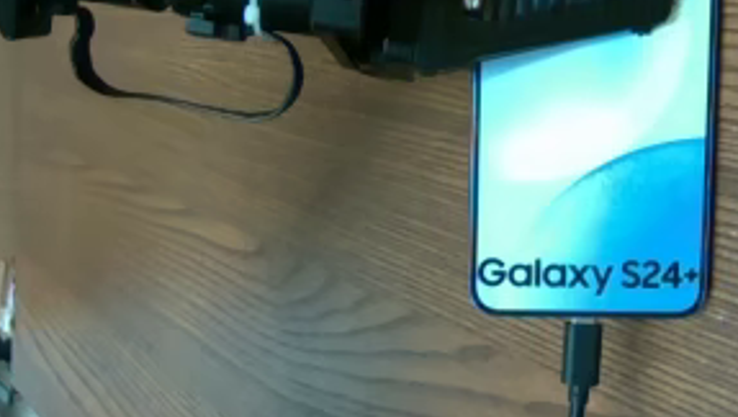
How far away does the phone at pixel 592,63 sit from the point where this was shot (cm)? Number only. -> 26.1
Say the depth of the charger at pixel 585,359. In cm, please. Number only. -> 27.7
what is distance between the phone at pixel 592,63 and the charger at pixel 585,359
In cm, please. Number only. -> 9.8
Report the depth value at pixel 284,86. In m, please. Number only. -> 0.456
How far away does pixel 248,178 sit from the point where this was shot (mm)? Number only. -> 489
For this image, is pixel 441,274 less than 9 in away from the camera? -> no
